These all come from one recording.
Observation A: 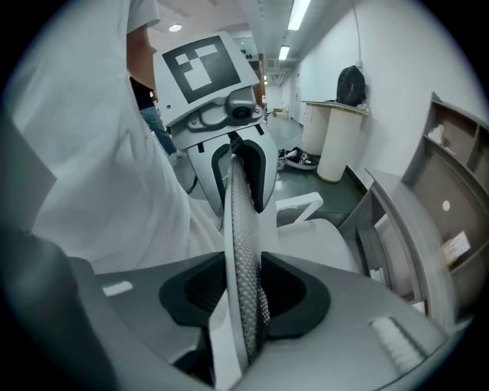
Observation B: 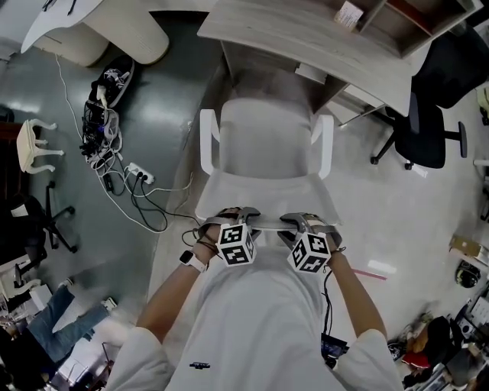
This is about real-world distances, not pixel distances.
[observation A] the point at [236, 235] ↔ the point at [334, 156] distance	49.1 in.
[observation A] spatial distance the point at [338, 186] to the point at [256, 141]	51.2 in.
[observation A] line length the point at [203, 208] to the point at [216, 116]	42.5 in.
